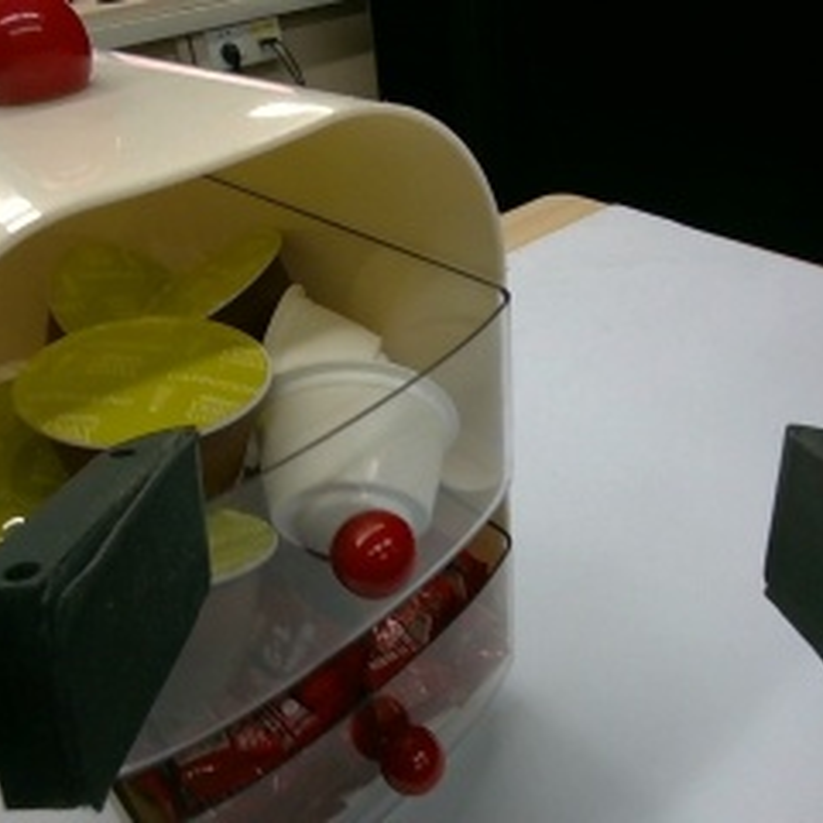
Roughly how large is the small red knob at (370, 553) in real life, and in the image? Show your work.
Real size ≈ 1.6 cm
Endpoints: (330, 553), (416, 553)
Size in pixels = 416 - 330 = 86 px
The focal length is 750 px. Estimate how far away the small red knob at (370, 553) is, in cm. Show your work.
Depth = focal length × real size / size in pixels = 750 × 1.6 / 86 = 14.0 cm
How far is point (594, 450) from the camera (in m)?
0.373
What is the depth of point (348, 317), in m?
0.202
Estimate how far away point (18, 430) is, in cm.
16.8
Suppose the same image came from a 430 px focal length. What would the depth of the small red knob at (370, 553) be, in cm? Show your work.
Depth = focal length × real size / size in pixels = 430 × 1.6 / 86 = 8.0 cm
